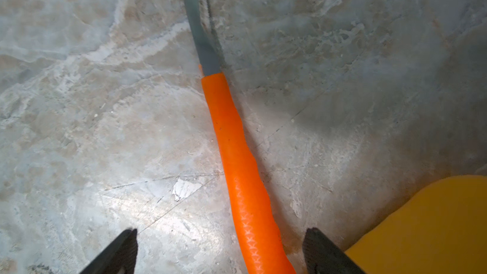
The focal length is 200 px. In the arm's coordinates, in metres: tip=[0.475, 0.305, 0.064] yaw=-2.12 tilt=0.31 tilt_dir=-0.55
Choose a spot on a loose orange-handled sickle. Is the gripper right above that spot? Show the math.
Loose orange-handled sickle: at (244, 180)
Where the gripper would land: (217, 186)
Gap right in the image ≈ 0.017 m
Gap up in the image ≈ 0.010 m
Image right, in the arm's axes = (cos(yaw), sin(yaw)) = (cos(-2.12), sin(-2.12)) = (-0.522, -0.853)
Image up, in the arm's axes = (-sin(yaw), cos(yaw)) = (0.853, -0.522)
Move = gap right × image right + gap up × image up = 0.017 × (-0.522, -0.853) + 0.010 × (0.853, -0.522) = (0.000, -0.020) m
Goal = tip + move = (0.475, 0.305) + (0.000, -0.020) = (0.475, 0.285) m
Length of the move = √(0.000² + (-0.020)²) = 0.02000 m
Lined up (within 0.02 m)? 0.02000 ≥ 0.02, so no
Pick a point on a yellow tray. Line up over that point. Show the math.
Yellow tray: at (420, 243)
Where the gripper would land: (217, 186)
Gap right in the image ≈ 0.111 m
Gap up in the image ≈ -0.011 m
Image right, in the arm's axes = (cos(yaw), sin(yaw)) = (cos(-2.12), sin(-2.12)) = (-0.522, -0.853)
Image up, in the arm's axes = (-sin(yaw), cos(yaw)) = (0.853, -0.522)
Move = gap right × image right + gap up × image up = 0.111 × (-0.522, -0.853) + (-0.011) × (0.853, -0.522) = (-0.067, -0.089) m
Goal = tip + move = (0.475, 0.305) + (-0.067, -0.089) = (0.408, 0.216) m
Length of the move = √((-0.067)² + (-0.089)²) = 0.111 m
Lined up before the move (within 0.02 m)? 0.111 ≥ 0.02, so no
